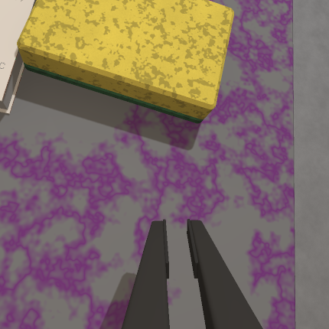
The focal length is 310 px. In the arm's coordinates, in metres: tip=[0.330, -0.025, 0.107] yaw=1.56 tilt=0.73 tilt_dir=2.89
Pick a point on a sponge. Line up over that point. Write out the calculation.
Sponge: at (129, 39)
Where the gripper would land if lowered vertically: (162, 229)
Offset right in the picture ≈ -0.021 m
Offset up in the picture ≈ 0.104 m
Picture right, in the arm's axes = (cos(yaw), sin(yaw)) = (cos(1.56), sin(1.56)) = (0.011, 1.000)
Picture up, in the arm's axes = (-sin(yaw), cos(yaw)) = (-1.000, 0.011)
Move = offset right × picture right + offset up × picture up = -0.021 × (0.011, 1.000) + 0.104 × (-1.000, 0.011) = (-0.104, -0.020) m
Target = tip + move = (0.330, -0.025) + (-0.104, -0.020) = (0.226, -0.045) m
Length of the move = √((-0.104)² + (-0.020)²) = 0.106 m
Already lined up (within 0.02 m)? 0.106 ≥ 0.02, so no
